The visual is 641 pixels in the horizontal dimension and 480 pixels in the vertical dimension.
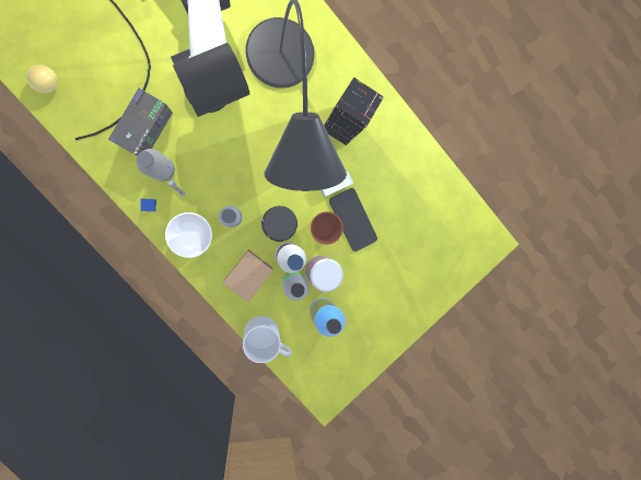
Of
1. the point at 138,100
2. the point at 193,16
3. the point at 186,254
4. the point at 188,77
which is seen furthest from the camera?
the point at 186,254

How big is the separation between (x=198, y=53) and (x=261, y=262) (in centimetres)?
46.3

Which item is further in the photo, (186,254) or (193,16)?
(186,254)

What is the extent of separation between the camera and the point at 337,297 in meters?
1.08

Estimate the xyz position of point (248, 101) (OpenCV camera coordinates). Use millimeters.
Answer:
(-169, -327, 1037)

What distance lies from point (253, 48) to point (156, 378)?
3.420ft

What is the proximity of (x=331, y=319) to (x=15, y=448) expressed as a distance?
60.6 cm

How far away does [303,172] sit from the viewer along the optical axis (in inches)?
24.91

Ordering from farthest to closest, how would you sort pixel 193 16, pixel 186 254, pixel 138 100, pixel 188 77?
pixel 186 254 → pixel 138 100 → pixel 193 16 → pixel 188 77

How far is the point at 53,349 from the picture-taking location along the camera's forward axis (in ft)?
3.49

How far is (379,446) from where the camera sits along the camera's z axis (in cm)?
202.4

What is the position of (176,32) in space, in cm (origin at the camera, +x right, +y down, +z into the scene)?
(-33.0, -47.6, 100.9)

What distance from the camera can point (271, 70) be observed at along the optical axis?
102.4 cm

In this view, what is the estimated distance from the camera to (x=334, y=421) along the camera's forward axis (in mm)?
1991

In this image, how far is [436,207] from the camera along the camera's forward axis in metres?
1.11

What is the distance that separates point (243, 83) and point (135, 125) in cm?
40.6

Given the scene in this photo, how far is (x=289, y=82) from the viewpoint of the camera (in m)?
1.03

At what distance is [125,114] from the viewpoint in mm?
926

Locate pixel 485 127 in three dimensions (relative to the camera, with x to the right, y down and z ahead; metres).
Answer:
(0.769, -0.525, 2.048)

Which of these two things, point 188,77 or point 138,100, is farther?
point 138,100

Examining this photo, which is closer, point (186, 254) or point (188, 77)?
point (188, 77)

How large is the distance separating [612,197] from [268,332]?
76.89 inches

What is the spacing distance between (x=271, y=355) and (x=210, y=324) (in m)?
1.00
